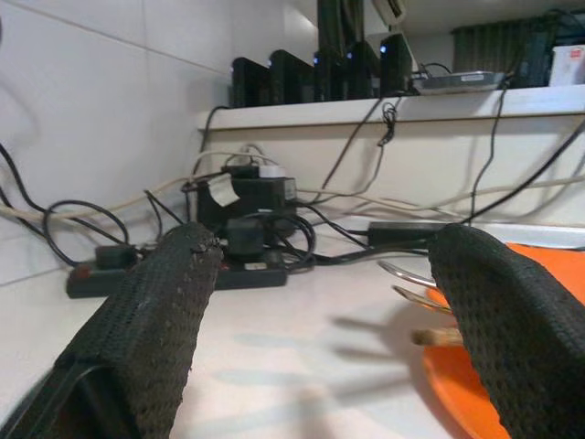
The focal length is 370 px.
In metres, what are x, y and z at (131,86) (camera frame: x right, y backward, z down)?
(-0.278, -0.626, -0.226)

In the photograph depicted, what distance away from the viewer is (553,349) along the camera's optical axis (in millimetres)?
59

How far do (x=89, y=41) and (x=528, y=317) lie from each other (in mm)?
669

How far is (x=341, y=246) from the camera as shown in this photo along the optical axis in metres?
0.586

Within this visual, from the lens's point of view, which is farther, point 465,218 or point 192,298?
point 465,218

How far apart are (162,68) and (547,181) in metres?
0.681

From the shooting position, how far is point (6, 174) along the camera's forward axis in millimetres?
452

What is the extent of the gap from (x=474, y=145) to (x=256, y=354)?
48.8 cm

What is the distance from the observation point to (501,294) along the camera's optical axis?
0.072 m

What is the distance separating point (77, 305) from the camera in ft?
1.289

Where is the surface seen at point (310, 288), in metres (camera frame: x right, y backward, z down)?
(0.018, -0.428, 0.080)

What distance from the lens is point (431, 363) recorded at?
24.4 cm

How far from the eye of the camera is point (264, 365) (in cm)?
27.7

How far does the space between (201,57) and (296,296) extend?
605 millimetres

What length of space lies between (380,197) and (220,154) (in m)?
0.347

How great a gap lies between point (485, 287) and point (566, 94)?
1.893ft

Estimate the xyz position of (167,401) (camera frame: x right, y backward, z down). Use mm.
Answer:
(-24, -69, 34)

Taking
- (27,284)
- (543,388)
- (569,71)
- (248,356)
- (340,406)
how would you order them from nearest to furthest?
(543,388)
(340,406)
(248,356)
(27,284)
(569,71)

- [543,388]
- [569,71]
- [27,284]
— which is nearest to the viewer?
[543,388]

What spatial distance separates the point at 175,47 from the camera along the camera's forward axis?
719mm

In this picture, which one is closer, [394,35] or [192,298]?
[192,298]

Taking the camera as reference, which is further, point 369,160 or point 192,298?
point 369,160

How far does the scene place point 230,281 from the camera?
1.389 ft
